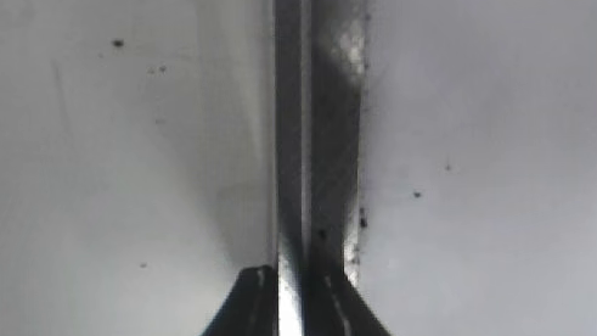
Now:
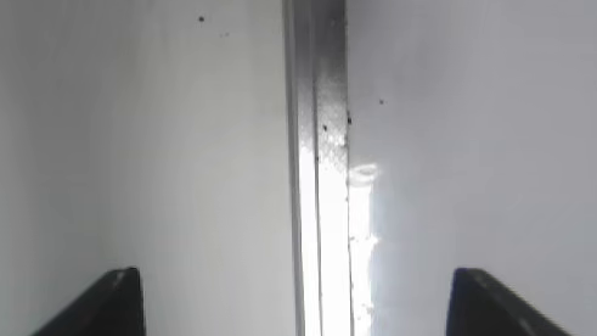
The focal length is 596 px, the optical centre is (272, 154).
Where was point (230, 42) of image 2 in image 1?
[164, 84]
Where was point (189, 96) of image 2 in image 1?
[95, 171]
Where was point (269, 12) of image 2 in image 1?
[231, 37]
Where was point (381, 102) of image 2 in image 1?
[416, 189]
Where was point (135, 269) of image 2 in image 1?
on the gripper
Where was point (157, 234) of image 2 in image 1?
out of view
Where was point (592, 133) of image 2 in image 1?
out of view
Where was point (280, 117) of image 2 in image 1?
[248, 205]
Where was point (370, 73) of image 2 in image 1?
[401, 144]
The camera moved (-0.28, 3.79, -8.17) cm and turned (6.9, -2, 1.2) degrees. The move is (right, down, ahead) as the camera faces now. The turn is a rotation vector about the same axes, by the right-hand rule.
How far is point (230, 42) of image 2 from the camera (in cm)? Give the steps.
In image 1: (164, 84)
Lens distortion: small
Corrected for the turn = (164, 84) rotated by (-6.9, 2, -1.2) degrees = (185, 158)
Shift in y = 158 - 42 = 116 px
Pixels from centre = 158 - 154 = 4 px
Depth = (focal length * move down - pixels from centre * move ahead) / shift = (596 * 3.79 - 4 * (-8.17)) / 116 = (2258.84 - (-32.68)) / 116 = 2291.52 / 116 = 19.8 cm
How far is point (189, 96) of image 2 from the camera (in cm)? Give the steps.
In image 1: (95, 171)
Lens distortion: small
Corrected for the turn = (95, 171) rotated by (-6.9, 2, -1.2) degrees = (117, 246)
Shift in y = 246 - 96 = 150 px
Pixels from centre = 246 - 154 = 92 px
Depth = (focal length * move down - pixels from centre * move ahead) / shift = (596 * 3.79 - 92 * (-8.17)) / 150 = (2258.84 - (-751.64)) / 150 = 3010.48 / 150 = 20.1 cm
